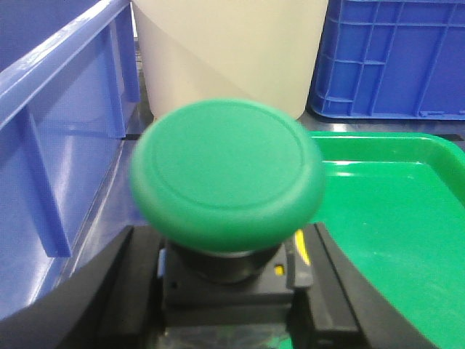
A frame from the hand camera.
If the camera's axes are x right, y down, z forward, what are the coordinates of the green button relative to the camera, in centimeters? (0.1, 0.5, 7.0)
